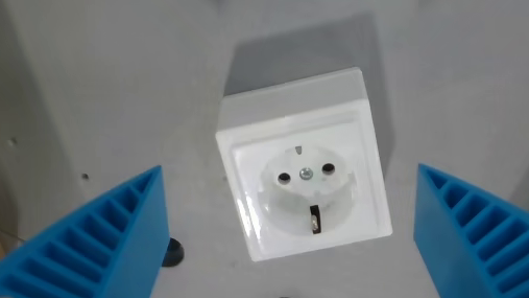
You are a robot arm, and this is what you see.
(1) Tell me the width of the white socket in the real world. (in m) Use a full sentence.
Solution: To grasp the white socket, the gripper must open about 0.061 m.
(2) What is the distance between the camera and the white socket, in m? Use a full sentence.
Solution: Judging by eye, the white socket is 0.244 m from the camera.
